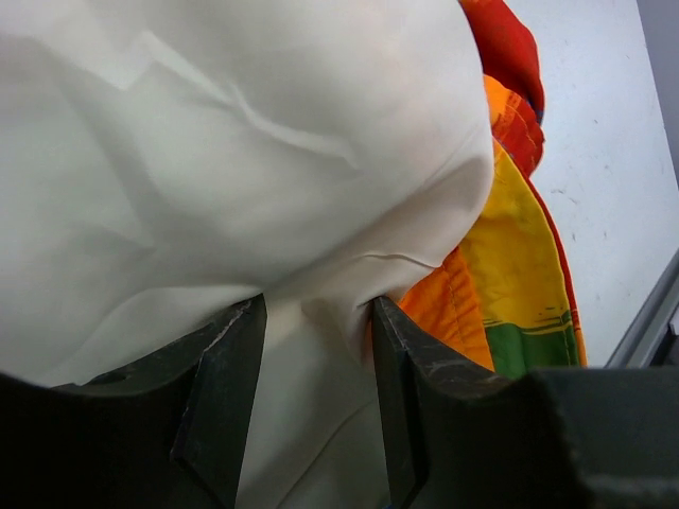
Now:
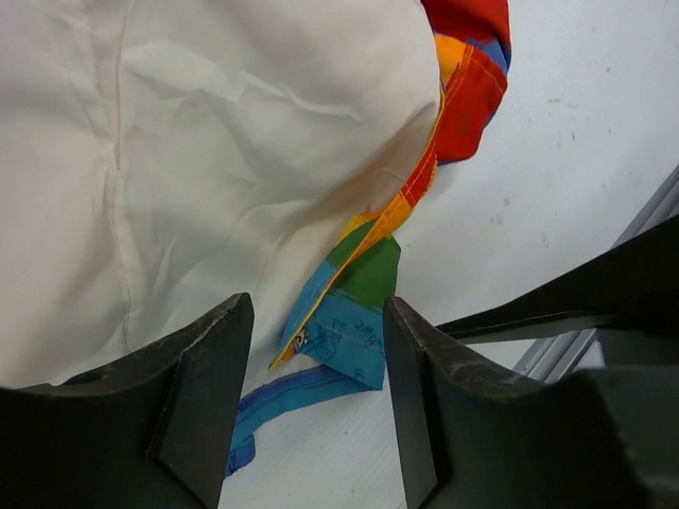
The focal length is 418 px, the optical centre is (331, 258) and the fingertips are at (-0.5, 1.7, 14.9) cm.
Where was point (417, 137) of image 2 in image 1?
[447, 209]
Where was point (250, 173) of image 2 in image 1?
[143, 232]
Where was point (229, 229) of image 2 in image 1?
[86, 326]
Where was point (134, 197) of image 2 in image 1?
out of view
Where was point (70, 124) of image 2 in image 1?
out of view
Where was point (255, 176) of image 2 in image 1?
[151, 238]
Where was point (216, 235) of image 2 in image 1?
[55, 337]
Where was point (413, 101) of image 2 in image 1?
[443, 150]
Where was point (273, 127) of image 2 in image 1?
[199, 155]
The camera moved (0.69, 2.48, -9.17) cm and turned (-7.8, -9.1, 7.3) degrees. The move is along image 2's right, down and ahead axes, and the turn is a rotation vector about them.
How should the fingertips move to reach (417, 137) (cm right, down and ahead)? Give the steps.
Same point in image 1: (447, 209)
Lens distortion: small
Without the rotation = (447, 209) rotated by (7.8, 9.1, -7.3) degrees = (515, 125)
Disparity in x = 515 - 417 = 98 px
Pixels from centre = 515 - 331 = 184 px
Depth = (focal length * move right - pixels from centre * move ahead) / disparity = (418 * 0.69 - 184 * (-9.17)) / 98 = (288.42 - (-1687.28)) / 98 = 1975.7 / 98 = 20.2 cm
Right of the camera = (x - centre x) * depth / focal length = (417 - 331) * 20.2 / 418 = 4.2 cm
Down from the camera = (y - centre y) * depth / focal length = (137 - 258) * 20.2 / 418 = -5.8 cm
Offset = (right, down, depth) - fingertips = (4.2, -5.8, 20.2) - (-0.5, 1.7, 14.9) = (4.7, -7.5, 5.3) cm
Would closing now pinch that exact spot? no
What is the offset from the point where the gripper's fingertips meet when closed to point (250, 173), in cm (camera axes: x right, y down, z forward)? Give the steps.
Same point in image 1: (143, 232)
Lens distortion: small
Without the rotation = (143, 232) rotated by (7.8, 9.1, -7.3) degrees = (211, 196)
Disparity in x = 211 - 250 = -39 px
Pixels from centre = 211 - 331 = -120 px
Depth = (focal length * move right - pixels from centre * move ahead) / disparity = (418 * 0.69 - (-120) * (-9.17)) / (-39) = (288.42 - 1100.4) / (-39) = -811.98 / (-39) = 20.8 cm
Right of the camera = (x - centre x) * depth / focal length = (250 - 331) * 20.8 / 418 = -4.0 cm
Down from the camera = (y - centre y) * depth / focal length = (173 - 258) * 20.8 / 418 = -4.2 cm
Offset = (right, down, depth) - fingertips = (-4.0, -4.2, 20.8) - (-0.5, 1.7, 14.9) = (-3.5, -5.9, 5.9) cm
Would closing now pinch that exact spot? no
